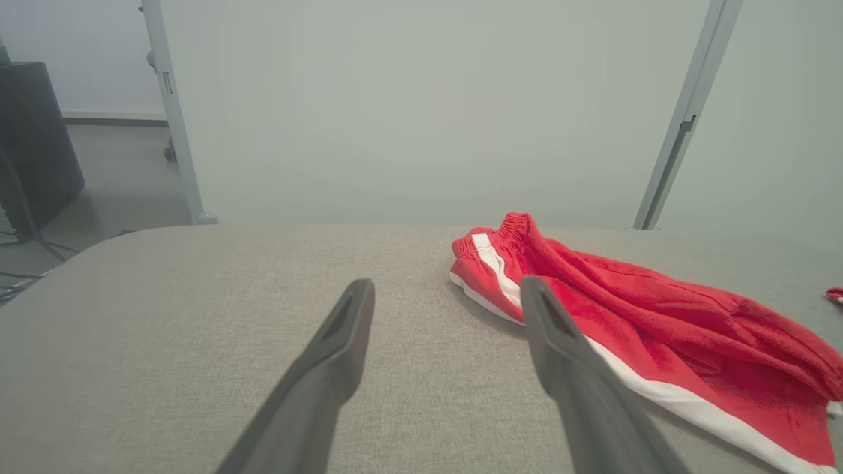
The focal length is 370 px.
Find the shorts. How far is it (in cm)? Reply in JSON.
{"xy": [648, 328], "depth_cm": 27.2}
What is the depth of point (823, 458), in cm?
22.2
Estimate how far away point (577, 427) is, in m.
0.072
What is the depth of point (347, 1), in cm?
59.0
